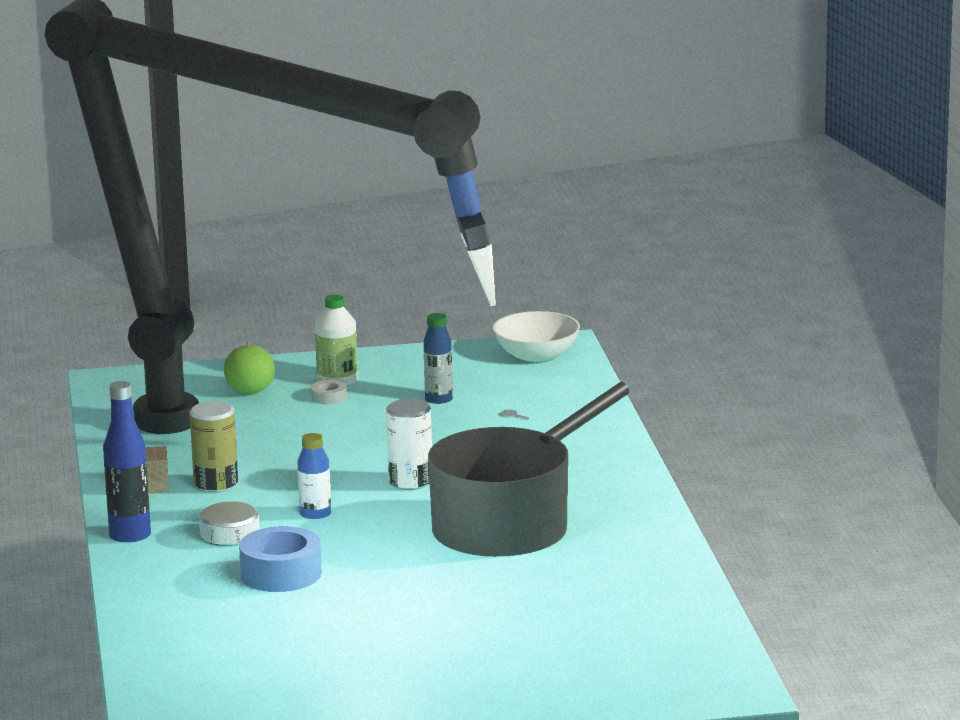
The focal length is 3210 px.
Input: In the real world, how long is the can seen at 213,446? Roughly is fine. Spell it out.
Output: thirteen centimetres
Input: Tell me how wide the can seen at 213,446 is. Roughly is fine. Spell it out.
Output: six centimetres
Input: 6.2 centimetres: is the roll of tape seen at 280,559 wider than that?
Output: yes
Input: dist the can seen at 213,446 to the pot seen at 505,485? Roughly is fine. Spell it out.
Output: forty-nine centimetres
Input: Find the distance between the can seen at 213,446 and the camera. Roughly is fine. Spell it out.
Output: four hundred seventy centimetres
